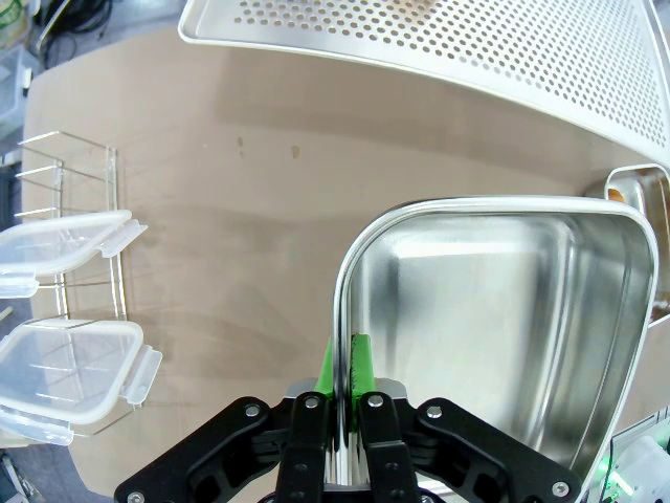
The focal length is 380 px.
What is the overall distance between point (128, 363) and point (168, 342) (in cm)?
8.8

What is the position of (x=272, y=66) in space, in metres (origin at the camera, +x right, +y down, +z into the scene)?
(-0.067, -0.200, 0.369)

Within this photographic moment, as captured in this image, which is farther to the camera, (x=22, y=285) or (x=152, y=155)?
(x=152, y=155)

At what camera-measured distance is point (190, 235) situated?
14.72 inches

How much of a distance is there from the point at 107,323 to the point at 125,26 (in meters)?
1.496

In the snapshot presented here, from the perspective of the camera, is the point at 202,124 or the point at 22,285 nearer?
the point at 22,285

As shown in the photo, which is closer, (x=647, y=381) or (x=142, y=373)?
(x=142, y=373)

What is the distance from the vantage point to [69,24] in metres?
1.208

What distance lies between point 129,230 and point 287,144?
175 mm

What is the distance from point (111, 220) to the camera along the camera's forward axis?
0.326 m

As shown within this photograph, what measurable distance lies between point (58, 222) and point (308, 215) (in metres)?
0.278

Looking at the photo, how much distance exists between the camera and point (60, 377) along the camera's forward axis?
280mm

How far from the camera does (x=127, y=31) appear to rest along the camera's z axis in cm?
121.9

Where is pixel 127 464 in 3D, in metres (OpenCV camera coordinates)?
(-0.268, 0.271, 0.382)

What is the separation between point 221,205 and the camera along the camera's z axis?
0.373m

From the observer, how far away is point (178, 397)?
1.240ft

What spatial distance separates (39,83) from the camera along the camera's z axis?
1.222ft

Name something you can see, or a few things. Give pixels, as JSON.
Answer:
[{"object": "perforated steel tray", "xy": [492, 51]}, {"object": "wire rack", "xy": [68, 210]}, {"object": "empty steel airtight container", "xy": [492, 314]}]
